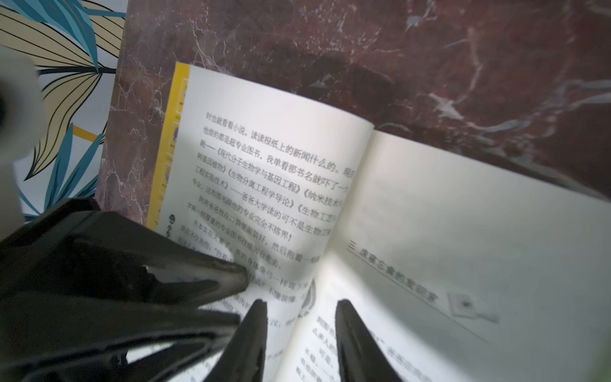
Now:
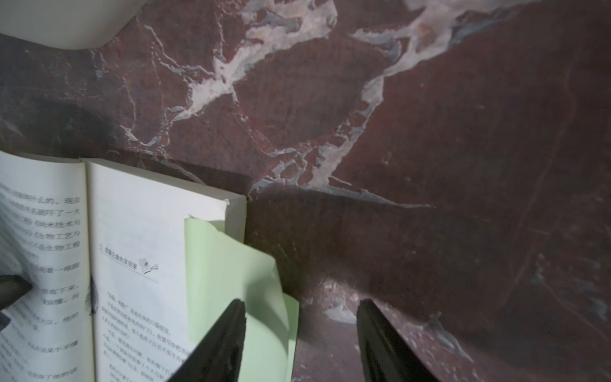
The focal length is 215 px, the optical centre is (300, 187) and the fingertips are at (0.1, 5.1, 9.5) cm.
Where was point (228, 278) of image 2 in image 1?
out of view
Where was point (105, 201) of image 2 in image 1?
[387, 187]
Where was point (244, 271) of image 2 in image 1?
out of view
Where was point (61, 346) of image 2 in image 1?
[273, 354]
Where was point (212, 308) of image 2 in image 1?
out of view
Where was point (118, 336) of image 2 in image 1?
[338, 366]
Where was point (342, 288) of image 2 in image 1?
out of view
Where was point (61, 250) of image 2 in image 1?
[317, 235]
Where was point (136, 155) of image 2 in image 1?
[448, 139]
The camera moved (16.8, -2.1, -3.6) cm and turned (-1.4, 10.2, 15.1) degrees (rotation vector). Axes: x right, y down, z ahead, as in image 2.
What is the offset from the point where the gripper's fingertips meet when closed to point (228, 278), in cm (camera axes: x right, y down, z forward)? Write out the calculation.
In image 1: out of view, so can't triangulate
Estimated depth ≈ 11.1 cm
Right of the camera ≈ -3.7 cm
Down from the camera ≈ 4.3 cm
From the fingertips = (right, down, depth) - fingertips = (-3.7, 4.3, 11.1) - (0.1, 5.1, 9.5) = (-3.8, -0.8, 1.6) cm
Between the fingers? no
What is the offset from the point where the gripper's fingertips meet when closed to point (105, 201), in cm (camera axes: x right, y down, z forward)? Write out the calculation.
In image 1: (387, 187)
Lens distortion: small
Without the rotation = (387, 187) rotated by (1.4, -10.2, -15.1) degrees = (342, 165)
Disparity in x = 342 - 105 = 237 px
Pixels from centre = 342 - 300 = 42 px
Depth = (focal length × move right - pixels from centre × move ahead) / disparity = (215 × 16.8 - 42 × (-3.6)) / 237 = (3612 - (-151.2)) / 237 = 3763.2 / 237 = 15.9 cm
Right of the camera = (x - centre x) × depth / focal length = (105 - 300) × 15.9 / 215 = -14.4 cm
Down from the camera = (y - centre y) × depth / focal length = (201 - 187) × 15.9 / 215 = 1.0 cm
From the fingertips = (right, down, depth) - fingertips = (-14.4, 1.0, 15.9) - (0.1, 5.1, 9.5) = (-14.5, -4.1, 6.4) cm
Between the fingers? no
